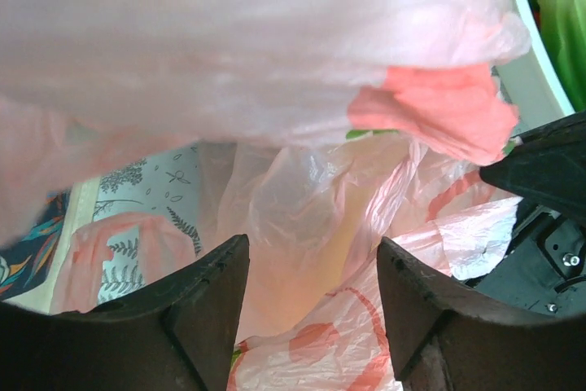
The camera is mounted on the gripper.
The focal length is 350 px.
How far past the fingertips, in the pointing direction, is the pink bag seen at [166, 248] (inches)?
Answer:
3.1 in ahead.
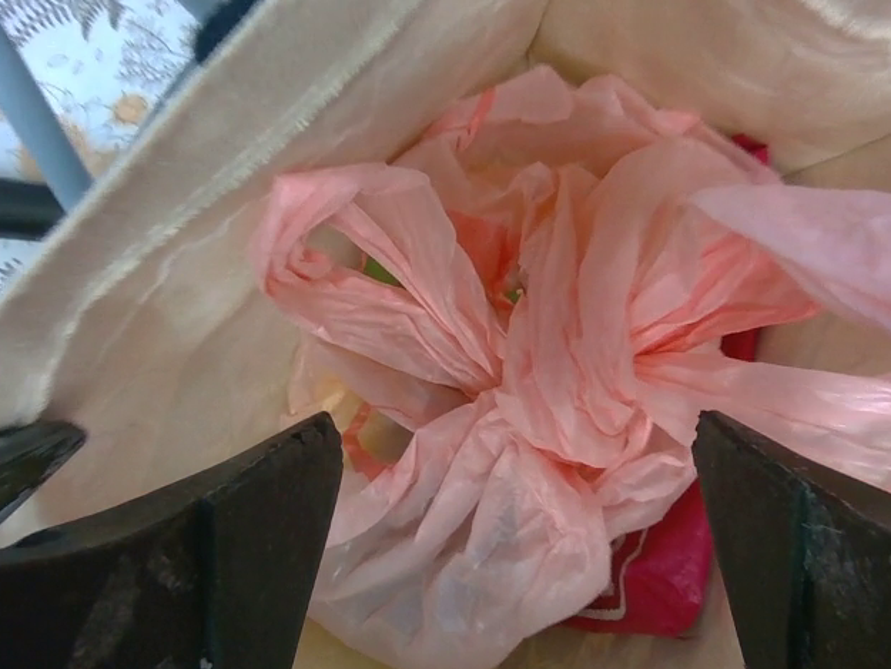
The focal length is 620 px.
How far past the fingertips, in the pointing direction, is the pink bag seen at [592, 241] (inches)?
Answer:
2.5 in ahead.
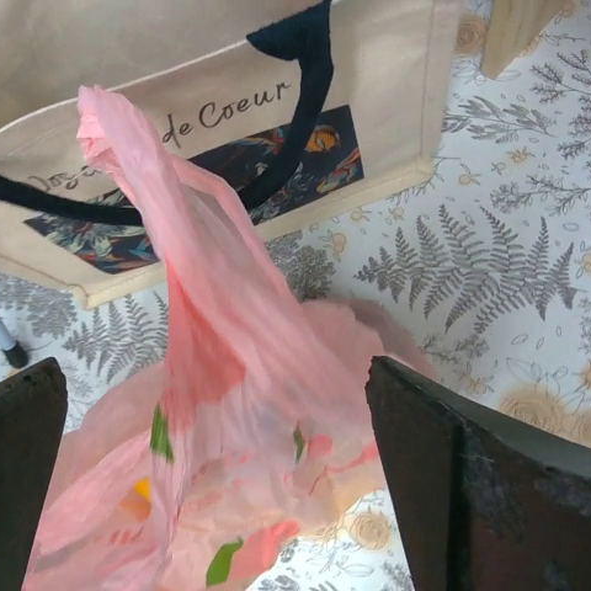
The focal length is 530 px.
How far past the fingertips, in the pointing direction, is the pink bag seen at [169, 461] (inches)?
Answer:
0.3 in ahead.
